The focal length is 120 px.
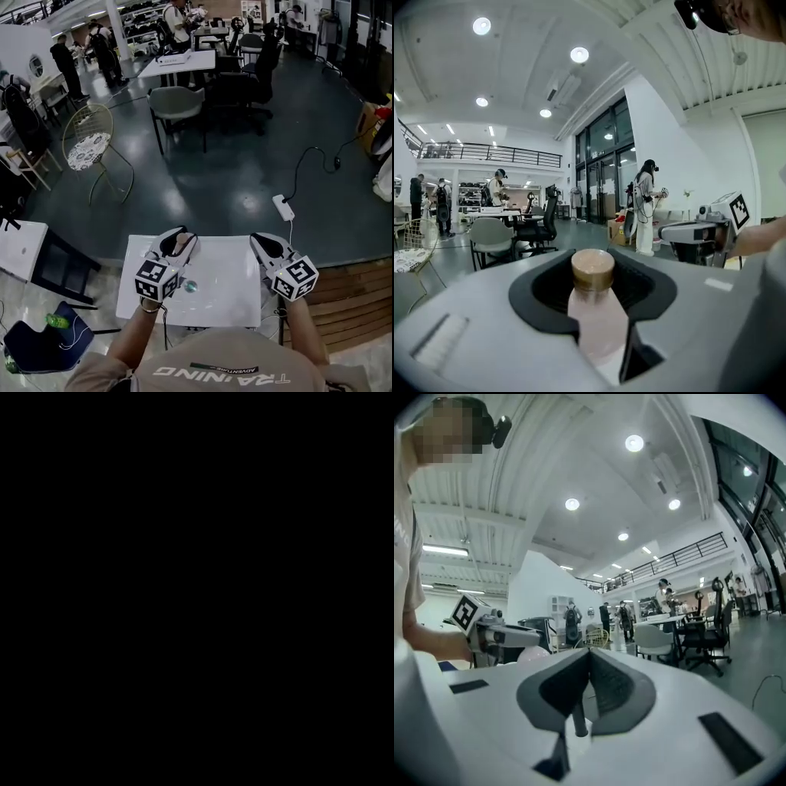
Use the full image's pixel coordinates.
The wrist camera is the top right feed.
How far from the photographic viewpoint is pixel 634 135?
8.968 feet

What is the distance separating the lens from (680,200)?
1895mm

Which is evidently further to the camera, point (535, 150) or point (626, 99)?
point (535, 150)

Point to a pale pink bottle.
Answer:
[596,318]

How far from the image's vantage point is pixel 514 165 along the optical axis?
15.149 ft

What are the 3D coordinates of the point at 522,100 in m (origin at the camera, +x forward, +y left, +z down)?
(3.760, 2.979, -4.141)

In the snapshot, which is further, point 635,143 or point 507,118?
point 507,118

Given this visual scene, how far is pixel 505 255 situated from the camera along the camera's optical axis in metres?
1.485

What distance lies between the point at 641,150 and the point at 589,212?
3165 mm

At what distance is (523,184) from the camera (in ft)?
18.877

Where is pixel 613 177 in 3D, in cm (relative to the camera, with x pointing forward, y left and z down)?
(383.3, -79.0, -63.8)

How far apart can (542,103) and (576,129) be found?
1.999 m

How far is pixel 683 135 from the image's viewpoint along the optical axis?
1.777m

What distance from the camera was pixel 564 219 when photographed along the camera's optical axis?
5.521m

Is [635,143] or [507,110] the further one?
[507,110]

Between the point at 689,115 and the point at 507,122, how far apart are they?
6871 millimetres

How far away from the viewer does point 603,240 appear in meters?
2.551

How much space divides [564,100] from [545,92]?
913 mm
